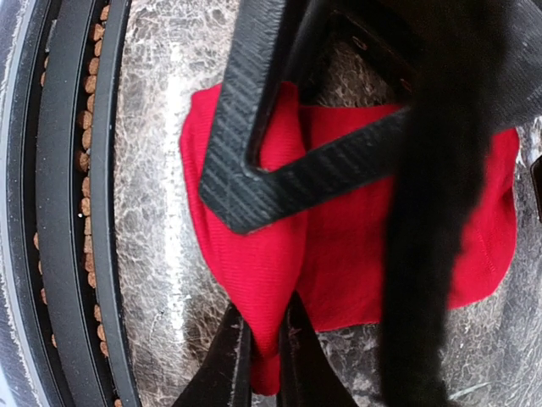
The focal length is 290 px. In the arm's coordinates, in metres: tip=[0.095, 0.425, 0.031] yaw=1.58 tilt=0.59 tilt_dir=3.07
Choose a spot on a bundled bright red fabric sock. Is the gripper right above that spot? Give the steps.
Bundled bright red fabric sock: at (323, 252)
Going straight down, the gripper lands at: (266, 307)
Error right in the picture ≈ 0.019 m
Error up in the picture ≈ 0.014 m
Picture right, in the arm's axes = (cos(yaw), sin(yaw)) = (cos(1.58), sin(1.58)) = (-0.009, 1.000)
Picture up, in the arm's axes = (-sin(yaw), cos(yaw)) = (-1.000, -0.009)
Move = error right · picture right + error up · picture up = 0.019 · (-0.009, 1.000) + 0.014 · (-1.000, -0.009) = (-0.014, 0.019) m
Goal = tip + move = (0.095, 0.425) + (-0.014, 0.019) = (0.081, 0.444) m
Length of the move = √((-0.014)² + 0.019²) = 0.024 m
Lined up (within 0.02 m)? 0.024 ≥ 0.02, so no
